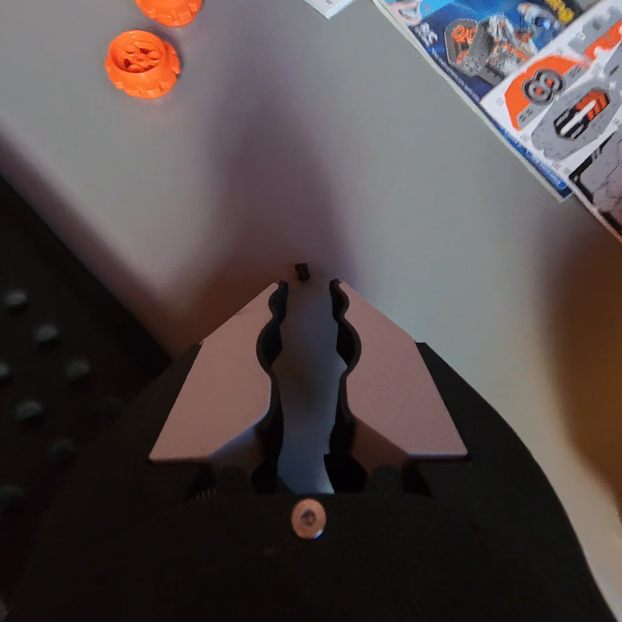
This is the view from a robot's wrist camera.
Q: Which one is farther, camera-wise: the spot at (x=274, y=480) or the sticker sheet at (x=591, y=111)? Reply in plain English.
A: Probably the sticker sheet at (x=591, y=111).
Q: Which one is farther, camera-wise: the spot at (x=263, y=364) or the spot at (x=190, y=122)? Reply in plain English.
A: Probably the spot at (x=190, y=122).
Q: Which one is farther, camera-wise: the spot at (x=480, y=114) or the spot at (x=551, y=428)? Reply in plain English.
A: Probably the spot at (x=480, y=114).
Q: is the camera less than 14 in away from the table at (x=304, y=149)
A: yes
Q: Checking: how far is the spot at (x=611, y=396) from my camera right now, in inches? Reply in plain English.
A: The spot at (x=611, y=396) sits about 6.3 in away.
